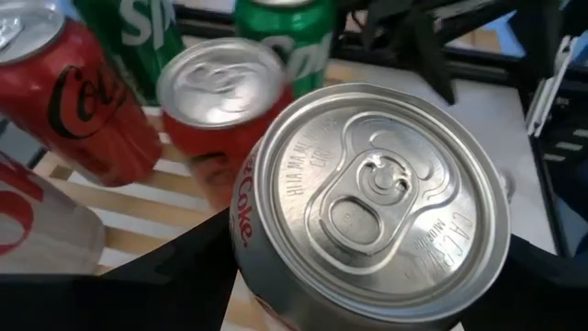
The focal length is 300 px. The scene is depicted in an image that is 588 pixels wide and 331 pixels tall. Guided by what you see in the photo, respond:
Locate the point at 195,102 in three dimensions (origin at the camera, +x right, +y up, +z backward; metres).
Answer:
(-0.043, 0.028, -0.126)

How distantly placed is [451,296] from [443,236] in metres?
0.013

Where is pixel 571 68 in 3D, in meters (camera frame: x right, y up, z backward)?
(0.516, 0.188, -0.554)

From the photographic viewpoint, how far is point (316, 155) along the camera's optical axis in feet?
0.249

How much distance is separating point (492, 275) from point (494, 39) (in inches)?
28.95

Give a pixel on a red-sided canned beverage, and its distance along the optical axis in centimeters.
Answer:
(377, 202), 7.1 centimeters

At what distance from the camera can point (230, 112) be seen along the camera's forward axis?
125 mm

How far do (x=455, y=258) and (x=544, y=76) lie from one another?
0.277 metres

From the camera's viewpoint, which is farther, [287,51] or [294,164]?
[287,51]

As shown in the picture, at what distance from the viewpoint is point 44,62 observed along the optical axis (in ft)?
0.480

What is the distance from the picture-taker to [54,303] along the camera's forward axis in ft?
0.123

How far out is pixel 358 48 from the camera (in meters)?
0.575

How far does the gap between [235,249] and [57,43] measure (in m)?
0.152

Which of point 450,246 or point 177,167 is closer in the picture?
point 450,246

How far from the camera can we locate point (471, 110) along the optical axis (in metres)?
0.518

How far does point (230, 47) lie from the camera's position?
140 mm

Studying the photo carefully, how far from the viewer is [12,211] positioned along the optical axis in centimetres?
13.8

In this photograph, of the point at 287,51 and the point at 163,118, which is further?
the point at 287,51
